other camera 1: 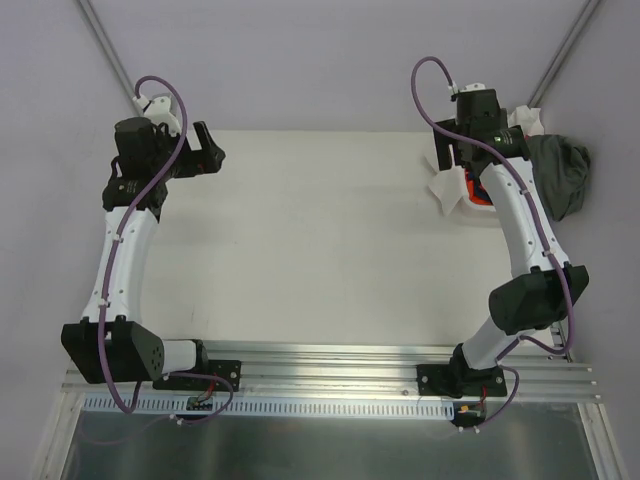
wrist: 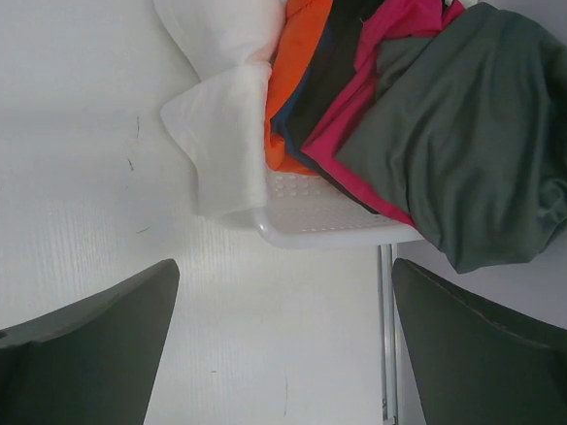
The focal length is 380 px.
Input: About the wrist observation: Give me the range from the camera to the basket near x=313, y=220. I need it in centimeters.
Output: 39.9 centimetres
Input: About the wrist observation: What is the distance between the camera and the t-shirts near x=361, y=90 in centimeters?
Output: 35.6 centimetres
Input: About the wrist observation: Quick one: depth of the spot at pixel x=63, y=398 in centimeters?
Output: 6.9 centimetres
